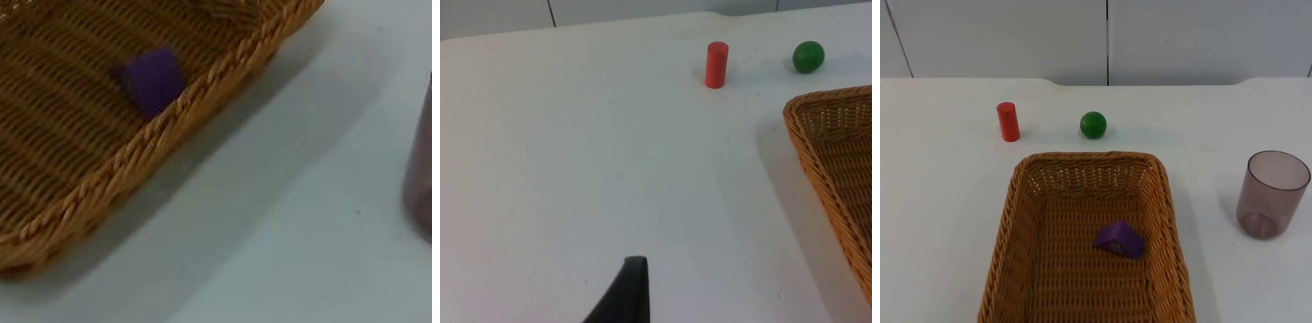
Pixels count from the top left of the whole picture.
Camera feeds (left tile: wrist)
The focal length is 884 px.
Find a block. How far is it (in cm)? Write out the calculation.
Position in the image: (153, 78)
Opposite edges: (128, 95), (178, 66)
Span in pixels = √((178 − 128)² + (95 − 66)²) = 58 px
True span ≈ 3.4 cm
Distance = focal length × true span ÷ span in pixels = 884 × 3.4 ÷ 58 = 51.8 cm
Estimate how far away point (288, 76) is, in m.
0.562
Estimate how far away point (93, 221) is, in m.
0.473
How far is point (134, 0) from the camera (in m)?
0.607
